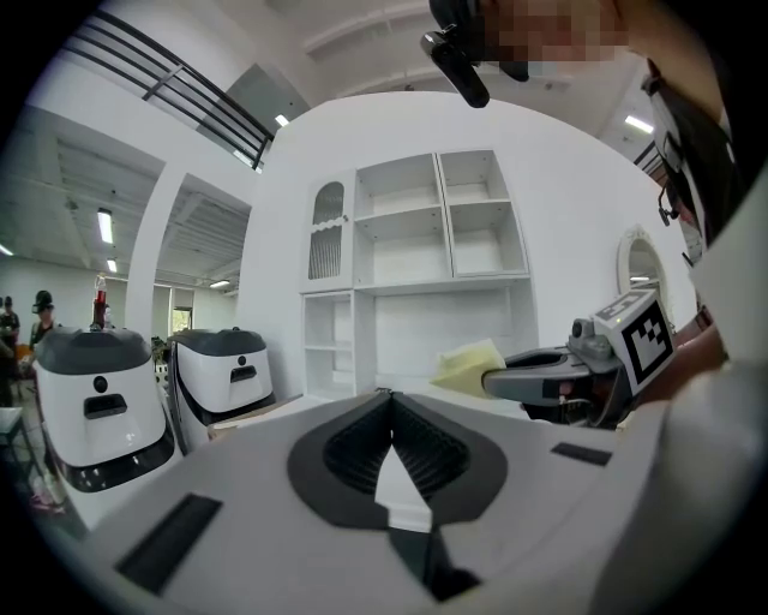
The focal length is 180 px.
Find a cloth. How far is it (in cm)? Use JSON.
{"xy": [469, 365], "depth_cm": 18.2}
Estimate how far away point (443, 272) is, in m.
0.878
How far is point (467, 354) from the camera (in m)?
0.189
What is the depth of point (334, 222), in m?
0.793
